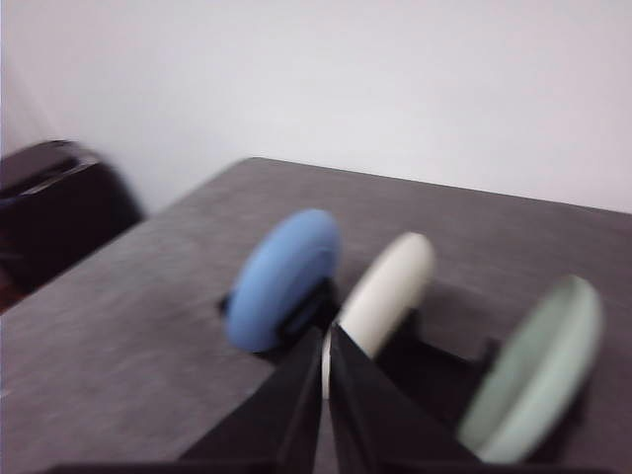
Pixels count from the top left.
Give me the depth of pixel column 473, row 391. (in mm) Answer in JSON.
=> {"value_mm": 454}
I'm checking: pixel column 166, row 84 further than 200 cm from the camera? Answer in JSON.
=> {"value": false}
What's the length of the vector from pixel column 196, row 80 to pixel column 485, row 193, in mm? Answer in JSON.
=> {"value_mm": 757}
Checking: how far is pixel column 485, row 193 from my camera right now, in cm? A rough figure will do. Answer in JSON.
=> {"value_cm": 80}
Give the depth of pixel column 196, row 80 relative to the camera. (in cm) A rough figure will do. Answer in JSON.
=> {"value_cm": 112}
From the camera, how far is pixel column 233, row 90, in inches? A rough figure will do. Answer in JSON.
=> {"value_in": 42}
